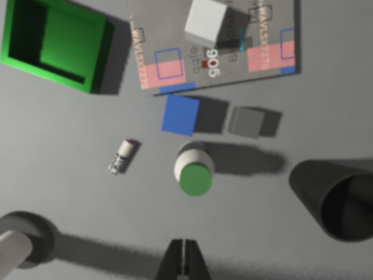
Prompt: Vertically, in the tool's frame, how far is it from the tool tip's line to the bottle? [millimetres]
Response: up by 28

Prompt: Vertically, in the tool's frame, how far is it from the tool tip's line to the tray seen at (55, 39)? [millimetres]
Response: up by 164

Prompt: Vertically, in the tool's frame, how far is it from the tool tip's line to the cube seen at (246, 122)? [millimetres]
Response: up by 67

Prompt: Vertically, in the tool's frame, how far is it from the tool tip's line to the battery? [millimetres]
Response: up by 21

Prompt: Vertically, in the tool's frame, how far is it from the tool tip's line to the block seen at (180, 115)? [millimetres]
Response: up by 76

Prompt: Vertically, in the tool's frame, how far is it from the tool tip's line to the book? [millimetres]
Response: up by 164

